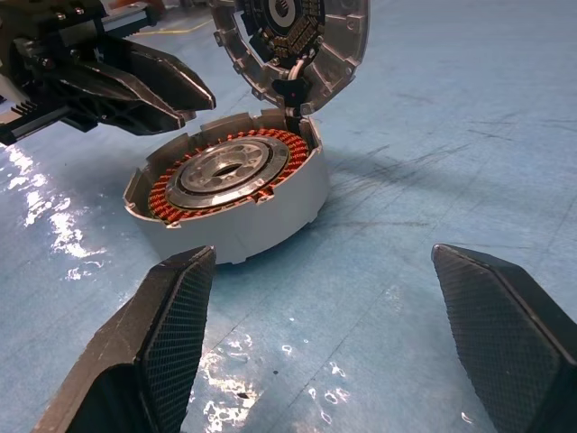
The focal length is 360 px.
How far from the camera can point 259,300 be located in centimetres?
13.9

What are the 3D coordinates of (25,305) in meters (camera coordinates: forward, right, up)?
(0.173, -0.127, -0.043)

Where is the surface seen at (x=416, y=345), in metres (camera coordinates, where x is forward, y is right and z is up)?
(0.111, 0.041, -0.040)

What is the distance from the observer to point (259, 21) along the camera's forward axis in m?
0.167

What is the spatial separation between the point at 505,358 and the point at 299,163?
4.19 inches

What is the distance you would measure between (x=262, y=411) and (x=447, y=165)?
0.136 metres

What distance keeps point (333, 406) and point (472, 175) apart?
0.391 ft

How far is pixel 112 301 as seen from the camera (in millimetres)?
160

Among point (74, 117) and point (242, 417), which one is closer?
point (242, 417)

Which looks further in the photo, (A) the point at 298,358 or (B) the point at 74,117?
(B) the point at 74,117

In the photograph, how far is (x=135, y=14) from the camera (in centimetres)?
19.2

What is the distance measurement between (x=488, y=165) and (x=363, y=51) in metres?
0.080

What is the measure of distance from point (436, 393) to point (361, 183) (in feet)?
0.341

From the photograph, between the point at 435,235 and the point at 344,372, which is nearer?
the point at 344,372

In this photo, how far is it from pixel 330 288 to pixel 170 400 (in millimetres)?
78

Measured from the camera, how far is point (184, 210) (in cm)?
15.0

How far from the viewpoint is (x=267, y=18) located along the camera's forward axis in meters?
0.163

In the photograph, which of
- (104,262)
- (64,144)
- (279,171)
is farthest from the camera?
(64,144)

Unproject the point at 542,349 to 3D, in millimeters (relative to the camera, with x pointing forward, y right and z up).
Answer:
(62, 46, -23)

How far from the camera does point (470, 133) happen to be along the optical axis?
0.616 ft

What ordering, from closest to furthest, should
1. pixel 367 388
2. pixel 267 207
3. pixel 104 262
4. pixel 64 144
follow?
pixel 367 388 → pixel 267 207 → pixel 104 262 → pixel 64 144

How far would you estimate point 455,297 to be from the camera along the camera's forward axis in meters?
0.096

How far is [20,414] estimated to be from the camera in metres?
0.127
